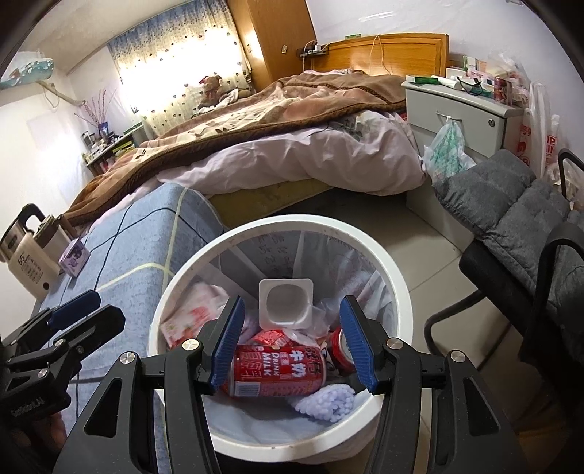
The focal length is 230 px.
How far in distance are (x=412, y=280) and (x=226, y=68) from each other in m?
2.775

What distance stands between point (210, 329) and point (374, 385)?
7.0cm

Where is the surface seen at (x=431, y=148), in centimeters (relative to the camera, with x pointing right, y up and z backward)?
(46.7, 32.1, -58.9)

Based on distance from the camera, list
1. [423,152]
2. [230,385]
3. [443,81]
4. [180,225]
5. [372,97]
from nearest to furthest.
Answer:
[230,385] < [180,225] < [443,81] < [423,152] < [372,97]

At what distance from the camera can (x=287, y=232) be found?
26.2 centimetres

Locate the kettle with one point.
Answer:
[26,263]

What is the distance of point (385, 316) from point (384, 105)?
2.681 feet

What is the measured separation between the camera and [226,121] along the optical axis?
1.117 m

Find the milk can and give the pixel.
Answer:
(276, 370)

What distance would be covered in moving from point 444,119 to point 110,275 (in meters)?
0.916

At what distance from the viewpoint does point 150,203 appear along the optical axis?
0.411 m

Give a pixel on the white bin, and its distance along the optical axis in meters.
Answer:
(398, 292), 0.158 meters

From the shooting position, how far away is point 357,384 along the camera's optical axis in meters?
0.170

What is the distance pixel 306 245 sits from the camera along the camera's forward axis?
0.263 meters

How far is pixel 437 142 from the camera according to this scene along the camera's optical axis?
0.550m

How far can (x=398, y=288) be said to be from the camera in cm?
16.0

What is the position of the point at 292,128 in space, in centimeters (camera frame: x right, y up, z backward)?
(0.8, 36.3, -63.0)

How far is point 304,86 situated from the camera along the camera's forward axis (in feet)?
4.012

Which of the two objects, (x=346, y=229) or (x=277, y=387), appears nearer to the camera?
(x=277, y=387)

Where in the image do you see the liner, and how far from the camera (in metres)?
[329, 263], 0.257 metres

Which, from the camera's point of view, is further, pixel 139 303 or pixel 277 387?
pixel 139 303
